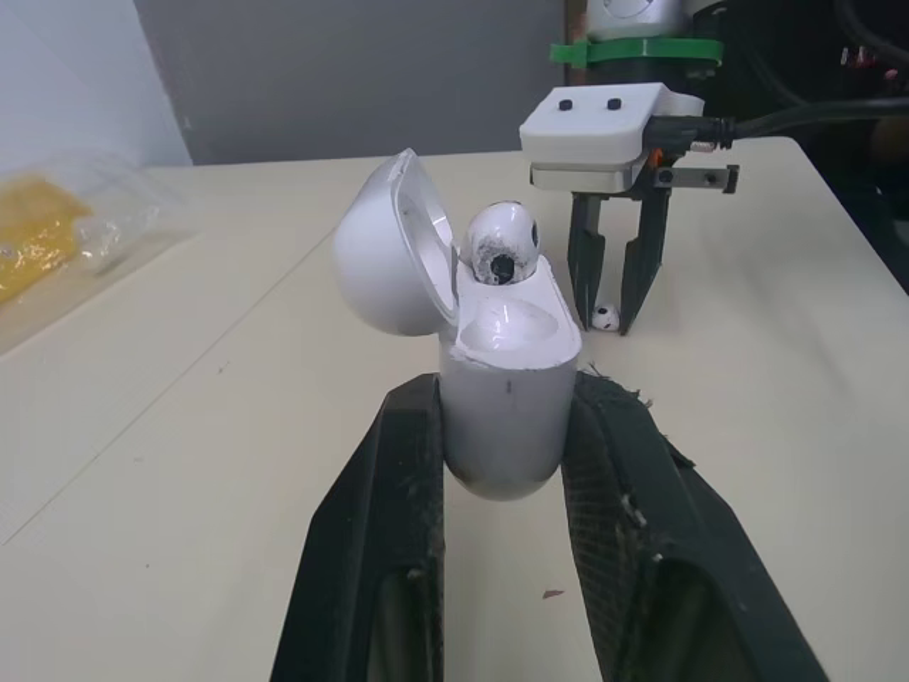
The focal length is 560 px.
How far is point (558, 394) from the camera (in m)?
0.08
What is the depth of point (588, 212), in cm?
28.1
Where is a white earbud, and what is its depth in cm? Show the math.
Pixel: (500, 249)
Endpoints: (465, 243), (537, 243)
Size in pixels = 537 - 465 = 72 px
Real size ≈ 1.1 cm
Distance = focal length · real size / size in pixels = 560 · 1.1 / 72 = 8.6 cm
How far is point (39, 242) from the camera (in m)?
0.44
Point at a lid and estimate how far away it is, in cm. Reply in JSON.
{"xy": [395, 256], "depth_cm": 7.1}
